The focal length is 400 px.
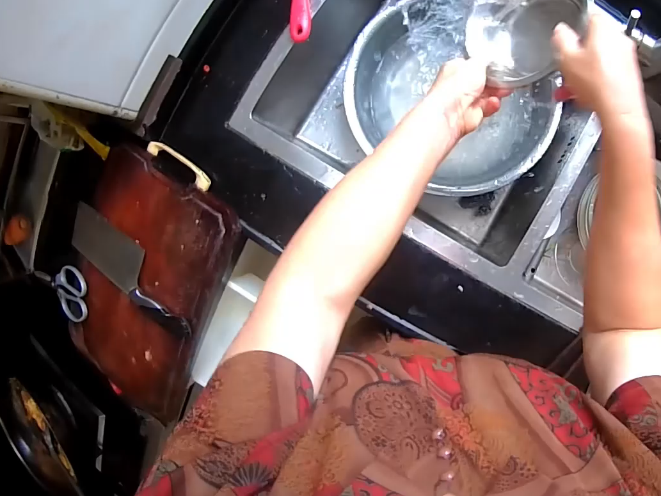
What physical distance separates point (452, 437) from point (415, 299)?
0.979 feet

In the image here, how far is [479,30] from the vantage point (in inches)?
15.50

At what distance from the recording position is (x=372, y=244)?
320 mm

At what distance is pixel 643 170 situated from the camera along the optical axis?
0.773 feet

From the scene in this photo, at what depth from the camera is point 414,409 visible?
0.28 meters

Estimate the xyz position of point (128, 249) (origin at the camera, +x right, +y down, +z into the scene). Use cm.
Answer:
(-30.7, 0.9, 53.5)

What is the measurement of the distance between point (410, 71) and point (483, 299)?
40.9cm

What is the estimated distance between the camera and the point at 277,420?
8.86 inches

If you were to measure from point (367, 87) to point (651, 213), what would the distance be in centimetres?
50.6

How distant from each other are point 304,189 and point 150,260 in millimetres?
262

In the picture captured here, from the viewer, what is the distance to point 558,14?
0.35 m

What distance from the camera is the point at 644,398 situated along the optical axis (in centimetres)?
20.9

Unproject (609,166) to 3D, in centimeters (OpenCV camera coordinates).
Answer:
(22.0, -6.4, 25.2)

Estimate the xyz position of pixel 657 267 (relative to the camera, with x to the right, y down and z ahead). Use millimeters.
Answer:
(276, 24, 253)

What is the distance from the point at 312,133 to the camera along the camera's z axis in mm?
691

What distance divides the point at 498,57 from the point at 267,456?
1.456 feet

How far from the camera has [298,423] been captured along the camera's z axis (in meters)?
0.23
